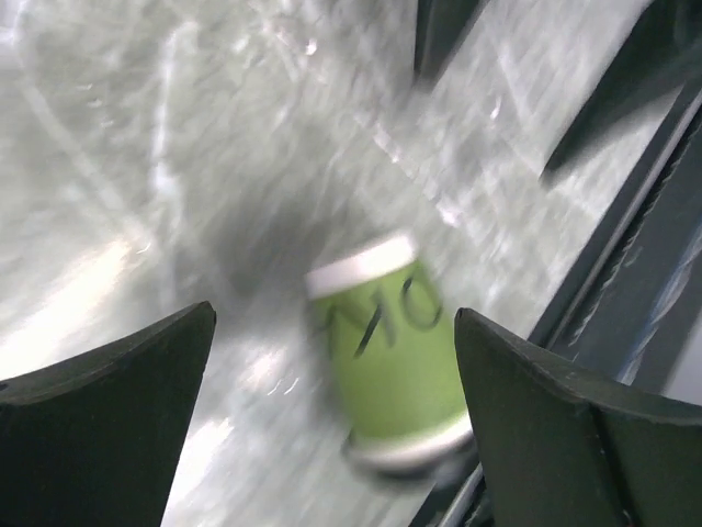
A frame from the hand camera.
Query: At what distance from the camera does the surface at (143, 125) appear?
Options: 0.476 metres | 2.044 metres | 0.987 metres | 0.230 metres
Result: 0.230 metres
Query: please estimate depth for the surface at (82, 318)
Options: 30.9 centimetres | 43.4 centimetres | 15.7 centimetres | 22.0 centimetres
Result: 22.0 centimetres
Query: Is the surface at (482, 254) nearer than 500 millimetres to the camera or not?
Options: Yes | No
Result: Yes
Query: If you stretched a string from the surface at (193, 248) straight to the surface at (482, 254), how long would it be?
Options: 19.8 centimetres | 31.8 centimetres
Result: 19.8 centimetres
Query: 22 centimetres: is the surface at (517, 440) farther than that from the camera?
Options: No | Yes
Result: No
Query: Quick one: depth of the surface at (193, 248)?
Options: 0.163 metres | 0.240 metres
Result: 0.240 metres
